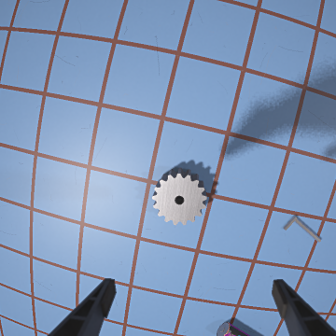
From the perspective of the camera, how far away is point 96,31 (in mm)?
248

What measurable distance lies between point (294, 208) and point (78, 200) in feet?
0.684

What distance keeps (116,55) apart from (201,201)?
14.8cm

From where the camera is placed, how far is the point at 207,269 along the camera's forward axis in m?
0.287

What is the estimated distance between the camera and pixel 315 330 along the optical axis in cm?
9.8

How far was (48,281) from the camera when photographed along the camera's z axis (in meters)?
0.308

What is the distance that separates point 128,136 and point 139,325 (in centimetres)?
21.2

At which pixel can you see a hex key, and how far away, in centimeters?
[303, 227], 26.5 centimeters

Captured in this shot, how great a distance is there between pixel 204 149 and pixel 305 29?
5.74 inches

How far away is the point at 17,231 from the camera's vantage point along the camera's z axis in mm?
298

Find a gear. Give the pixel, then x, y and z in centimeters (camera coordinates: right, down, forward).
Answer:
[183,189], at (1.3, 1.7, 24.7)

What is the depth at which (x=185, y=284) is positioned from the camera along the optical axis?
0.960ft

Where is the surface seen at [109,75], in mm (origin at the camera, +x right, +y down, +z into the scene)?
(-53, -82, 256)

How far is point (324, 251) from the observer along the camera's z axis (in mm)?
273

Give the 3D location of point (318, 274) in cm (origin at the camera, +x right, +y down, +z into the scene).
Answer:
(16.0, 11.7, 27.9)

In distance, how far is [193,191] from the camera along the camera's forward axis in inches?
9.72
